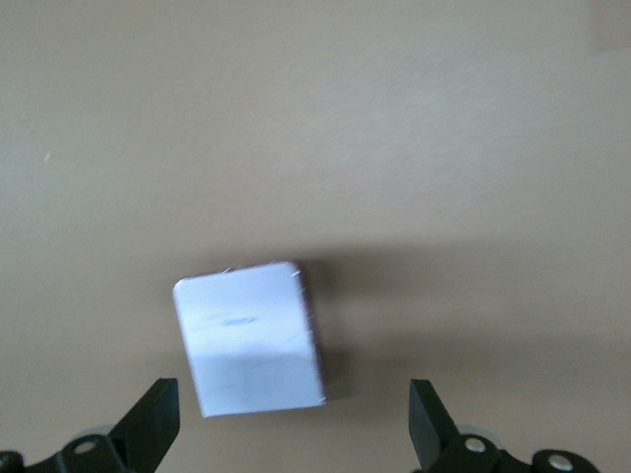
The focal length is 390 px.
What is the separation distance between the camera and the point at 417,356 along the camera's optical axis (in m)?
0.23

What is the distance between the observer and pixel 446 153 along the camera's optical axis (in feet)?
0.70

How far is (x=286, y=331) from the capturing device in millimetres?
215

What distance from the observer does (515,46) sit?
0.20 metres

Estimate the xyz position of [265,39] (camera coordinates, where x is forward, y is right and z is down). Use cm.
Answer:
(21.8, -2.8, -11.0)

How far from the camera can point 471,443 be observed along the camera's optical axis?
0.338 feet

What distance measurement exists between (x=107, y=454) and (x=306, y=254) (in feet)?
0.47

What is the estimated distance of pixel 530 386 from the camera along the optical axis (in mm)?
218

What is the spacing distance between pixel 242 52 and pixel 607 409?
286mm

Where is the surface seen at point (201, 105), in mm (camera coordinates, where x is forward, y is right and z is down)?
(227, -66, -76)

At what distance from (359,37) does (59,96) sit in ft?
0.60

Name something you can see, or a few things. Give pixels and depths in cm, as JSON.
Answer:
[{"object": "phone", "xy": [250, 336], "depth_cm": 21.9}]

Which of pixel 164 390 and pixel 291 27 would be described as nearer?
pixel 164 390

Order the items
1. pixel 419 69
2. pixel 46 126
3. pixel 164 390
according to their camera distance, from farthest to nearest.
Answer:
pixel 46 126 → pixel 419 69 → pixel 164 390

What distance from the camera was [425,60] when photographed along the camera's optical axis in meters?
0.21

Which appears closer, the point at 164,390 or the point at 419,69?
the point at 164,390

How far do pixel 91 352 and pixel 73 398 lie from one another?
0.04 metres

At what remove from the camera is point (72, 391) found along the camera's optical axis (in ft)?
0.84
